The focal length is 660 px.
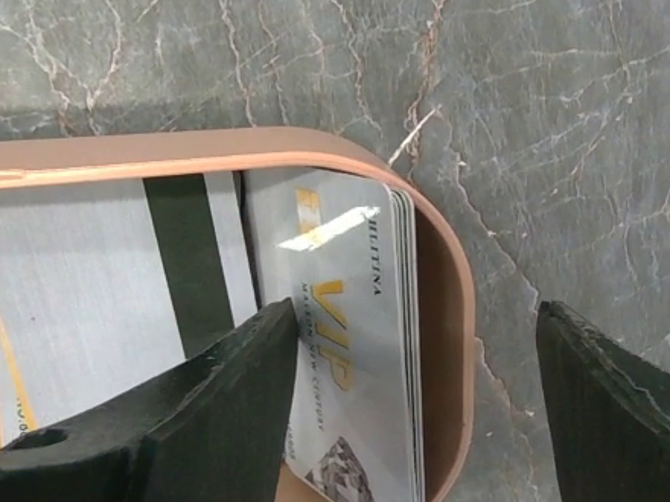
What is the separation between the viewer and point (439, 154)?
173mm

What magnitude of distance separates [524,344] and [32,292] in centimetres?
13.2

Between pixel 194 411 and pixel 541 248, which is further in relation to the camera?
pixel 541 248

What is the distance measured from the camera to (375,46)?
0.163 meters

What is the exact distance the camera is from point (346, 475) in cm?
15.5

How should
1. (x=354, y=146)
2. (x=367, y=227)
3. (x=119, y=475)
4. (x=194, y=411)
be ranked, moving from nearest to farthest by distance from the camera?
(x=119, y=475)
(x=194, y=411)
(x=367, y=227)
(x=354, y=146)

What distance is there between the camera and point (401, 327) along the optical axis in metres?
0.122

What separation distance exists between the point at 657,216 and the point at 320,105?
0.346ft

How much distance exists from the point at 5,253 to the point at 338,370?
2.95 inches

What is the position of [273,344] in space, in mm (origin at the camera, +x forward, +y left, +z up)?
(125, 11, -17)

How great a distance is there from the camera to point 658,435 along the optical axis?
0.233 ft

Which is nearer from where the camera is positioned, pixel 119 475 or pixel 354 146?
pixel 119 475

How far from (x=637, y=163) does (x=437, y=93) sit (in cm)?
6.4

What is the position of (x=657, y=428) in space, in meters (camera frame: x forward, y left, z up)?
(0.074, -0.038, -0.021)

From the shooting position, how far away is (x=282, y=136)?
146 millimetres

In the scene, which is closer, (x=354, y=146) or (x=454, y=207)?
(x=354, y=146)

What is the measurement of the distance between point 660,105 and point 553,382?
0.313ft

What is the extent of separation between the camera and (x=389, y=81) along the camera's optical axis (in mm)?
166

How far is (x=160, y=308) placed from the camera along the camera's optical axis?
0.530ft

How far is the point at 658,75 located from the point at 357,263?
10.9 centimetres

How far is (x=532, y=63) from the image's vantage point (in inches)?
6.60

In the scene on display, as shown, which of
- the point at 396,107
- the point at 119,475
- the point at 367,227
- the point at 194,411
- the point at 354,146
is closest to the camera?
the point at 119,475

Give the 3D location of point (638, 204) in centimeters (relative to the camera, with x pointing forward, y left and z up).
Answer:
(18.5, -9.0, 1.4)
